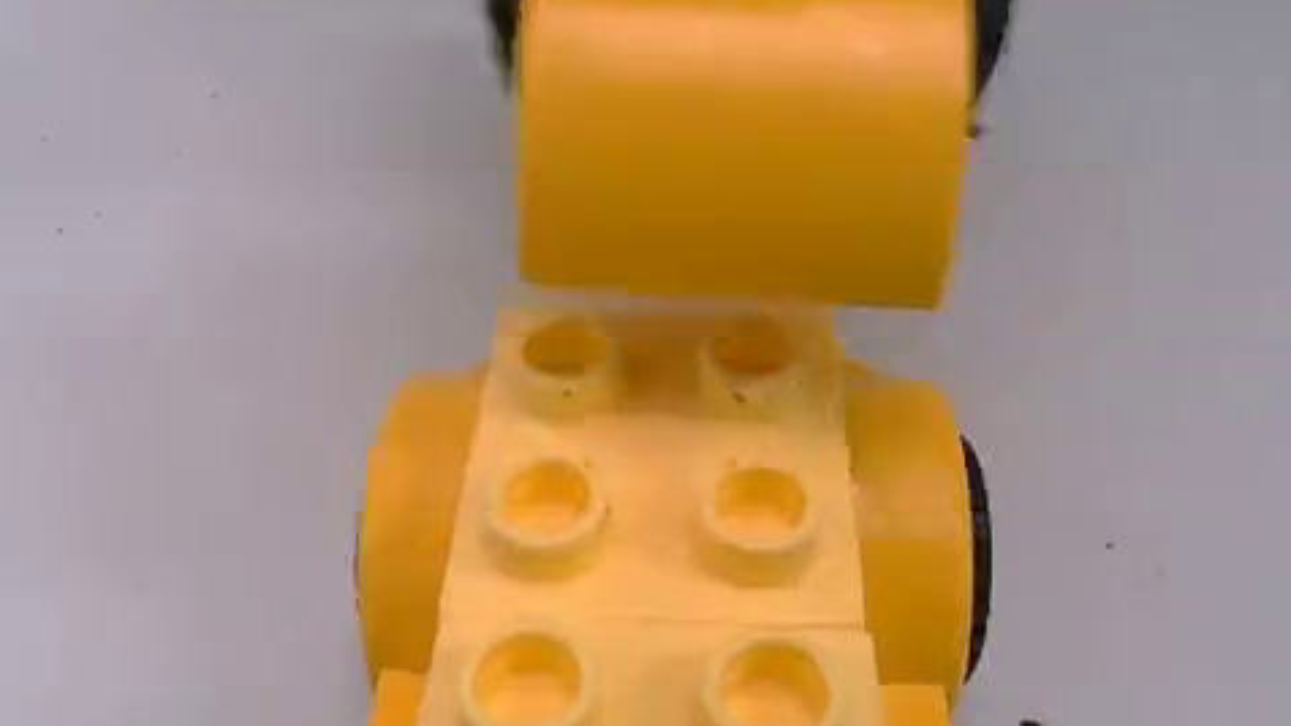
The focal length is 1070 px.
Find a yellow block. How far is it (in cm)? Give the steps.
Location: (746, 63)
Edge pixels: (521, 28), (972, 48)
Apparent span = √((972 - 521)² + (48 - 28)²) = 451 px
True span ≈ 3.2 cm
Distance = focal length · true span / apparent span = 1070 · 3.2 / 451 = 7.6 cm
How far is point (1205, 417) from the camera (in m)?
0.144
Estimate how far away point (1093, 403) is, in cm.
14.6
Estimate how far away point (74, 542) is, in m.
0.133
